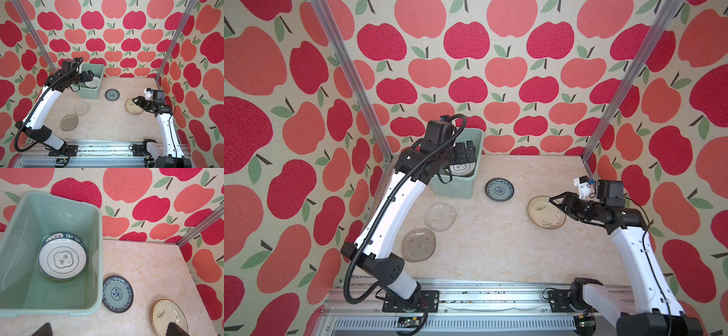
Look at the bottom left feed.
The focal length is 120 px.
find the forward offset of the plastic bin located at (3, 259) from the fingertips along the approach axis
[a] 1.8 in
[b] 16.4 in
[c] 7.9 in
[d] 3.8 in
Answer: c
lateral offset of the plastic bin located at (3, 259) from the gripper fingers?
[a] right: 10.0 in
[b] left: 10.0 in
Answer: b
